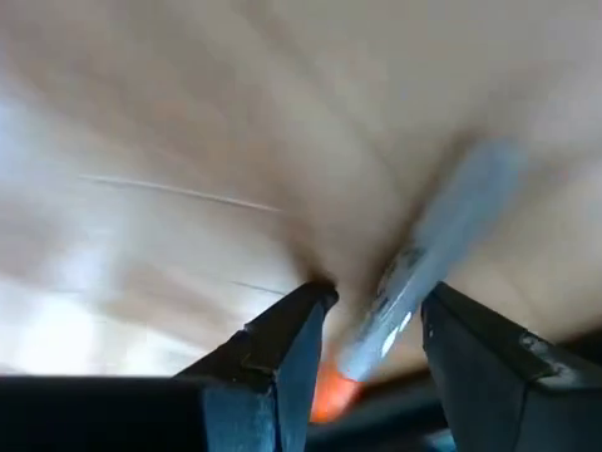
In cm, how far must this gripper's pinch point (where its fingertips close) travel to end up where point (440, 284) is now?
2.0

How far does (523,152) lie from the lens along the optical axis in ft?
0.23

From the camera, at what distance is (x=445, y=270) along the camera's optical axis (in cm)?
9.5

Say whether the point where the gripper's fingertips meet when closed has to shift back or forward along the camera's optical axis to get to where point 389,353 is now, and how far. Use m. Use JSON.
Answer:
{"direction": "forward", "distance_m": 0.022}

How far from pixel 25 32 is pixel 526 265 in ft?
0.34

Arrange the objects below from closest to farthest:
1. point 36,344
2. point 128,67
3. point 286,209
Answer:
point 128,67, point 286,209, point 36,344

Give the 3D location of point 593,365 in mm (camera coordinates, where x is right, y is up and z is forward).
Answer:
(45, -21, 58)

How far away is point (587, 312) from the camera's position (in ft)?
0.39

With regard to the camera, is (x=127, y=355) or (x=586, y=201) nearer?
(x=586, y=201)

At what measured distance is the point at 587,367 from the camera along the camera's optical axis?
0.188ft

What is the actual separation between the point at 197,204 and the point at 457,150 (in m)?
0.05

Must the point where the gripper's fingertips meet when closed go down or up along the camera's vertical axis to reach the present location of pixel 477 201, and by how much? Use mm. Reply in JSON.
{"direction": "up", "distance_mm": 24}

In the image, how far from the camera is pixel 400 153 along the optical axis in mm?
68

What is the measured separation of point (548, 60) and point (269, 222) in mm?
53

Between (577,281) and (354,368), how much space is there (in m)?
0.07

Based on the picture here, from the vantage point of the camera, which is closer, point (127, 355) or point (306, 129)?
point (306, 129)

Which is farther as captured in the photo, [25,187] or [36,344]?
[36,344]

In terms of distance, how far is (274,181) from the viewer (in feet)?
0.23

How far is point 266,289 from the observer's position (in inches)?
3.77

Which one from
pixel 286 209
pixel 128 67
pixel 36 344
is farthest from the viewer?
pixel 36 344

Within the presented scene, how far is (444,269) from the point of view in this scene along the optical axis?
94 millimetres

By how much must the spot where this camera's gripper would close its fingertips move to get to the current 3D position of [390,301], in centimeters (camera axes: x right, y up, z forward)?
(0.4, 0.0, -0.8)

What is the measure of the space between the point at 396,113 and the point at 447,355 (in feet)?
0.17

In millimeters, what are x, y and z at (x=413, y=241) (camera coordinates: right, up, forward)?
(24, -3, 86)

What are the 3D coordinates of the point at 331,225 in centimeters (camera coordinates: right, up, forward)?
(0.6, 0.0, 8.0)

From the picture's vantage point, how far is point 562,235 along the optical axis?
0.289ft

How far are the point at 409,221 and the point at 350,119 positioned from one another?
0.093 ft
